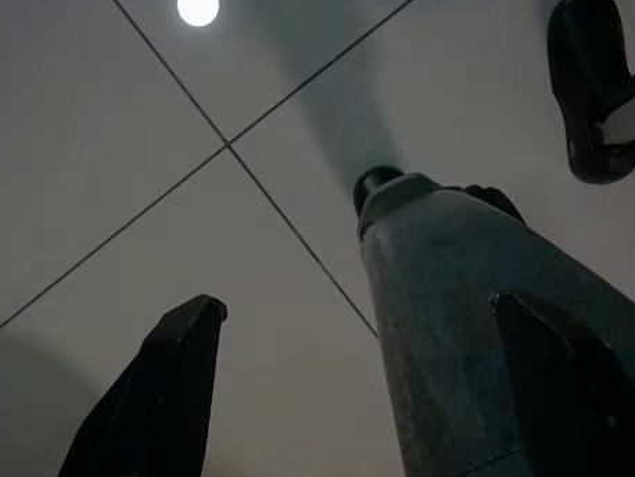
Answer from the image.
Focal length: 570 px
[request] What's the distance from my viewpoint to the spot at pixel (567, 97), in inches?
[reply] It's roughly 22.3 in from the lens.
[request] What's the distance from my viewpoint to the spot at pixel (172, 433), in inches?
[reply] It's roughly 3.2 in from the lens.
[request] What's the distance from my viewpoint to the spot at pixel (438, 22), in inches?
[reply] It's roughly 22.2 in from the lens.
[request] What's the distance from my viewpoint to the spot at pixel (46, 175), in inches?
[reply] It's roughly 23.9 in from the lens.
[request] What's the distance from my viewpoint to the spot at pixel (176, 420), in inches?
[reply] It's roughly 3.3 in from the lens.
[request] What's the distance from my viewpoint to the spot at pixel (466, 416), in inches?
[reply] It's roughly 4.6 in from the lens.
